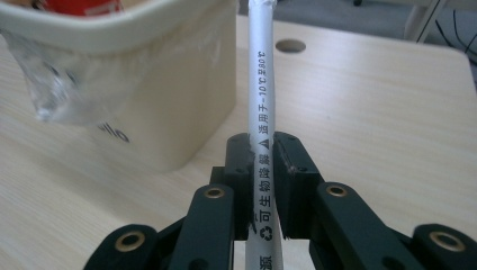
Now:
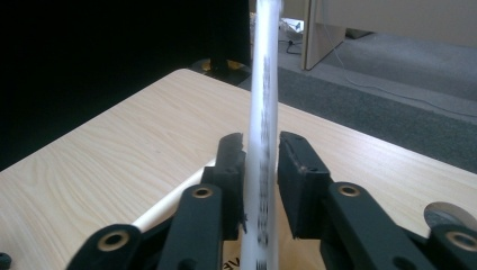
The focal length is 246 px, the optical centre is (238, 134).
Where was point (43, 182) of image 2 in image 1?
out of view
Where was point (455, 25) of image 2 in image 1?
out of view
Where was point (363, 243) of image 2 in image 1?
on the gripper
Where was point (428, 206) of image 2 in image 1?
[279, 42]
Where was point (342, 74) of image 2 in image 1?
hidden
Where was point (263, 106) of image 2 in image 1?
moved
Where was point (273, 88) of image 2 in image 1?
moved
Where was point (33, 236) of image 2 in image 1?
out of view
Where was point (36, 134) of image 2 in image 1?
out of view
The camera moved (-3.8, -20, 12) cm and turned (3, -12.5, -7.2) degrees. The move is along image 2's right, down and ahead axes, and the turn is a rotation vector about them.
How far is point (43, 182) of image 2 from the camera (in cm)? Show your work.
In image 1: out of view, so can't triangulate
Estimated depth ~ 36.4 cm
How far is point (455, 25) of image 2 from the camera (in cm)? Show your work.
In image 1: out of view, so can't triangulate
Estimated depth ~ 108.4 cm
